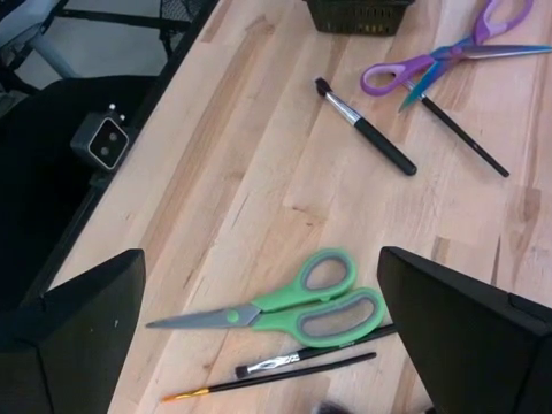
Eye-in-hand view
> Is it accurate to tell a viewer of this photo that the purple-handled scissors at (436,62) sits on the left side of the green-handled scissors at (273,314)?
no
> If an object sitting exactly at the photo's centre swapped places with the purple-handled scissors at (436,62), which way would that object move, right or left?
right
